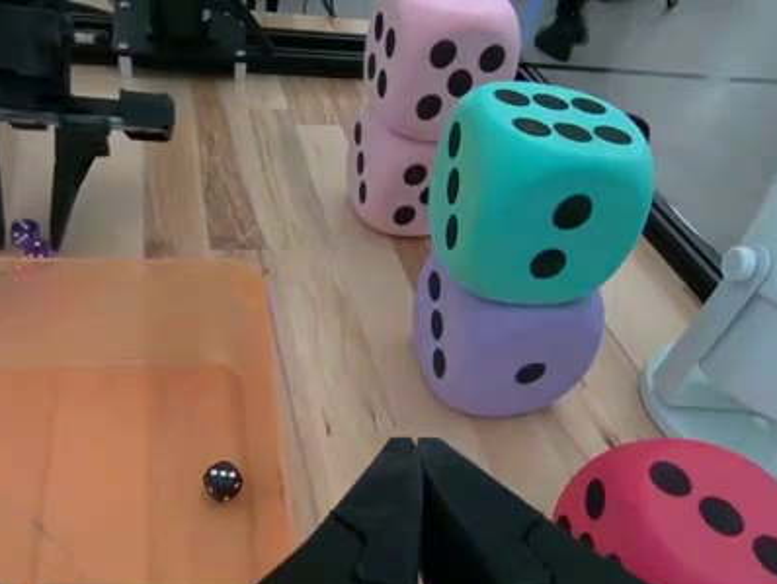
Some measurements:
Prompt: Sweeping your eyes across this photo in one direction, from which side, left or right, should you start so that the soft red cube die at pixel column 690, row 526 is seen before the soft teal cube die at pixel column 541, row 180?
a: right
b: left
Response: a: right

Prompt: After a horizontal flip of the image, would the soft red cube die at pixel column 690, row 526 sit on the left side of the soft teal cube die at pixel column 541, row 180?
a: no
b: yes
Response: b: yes

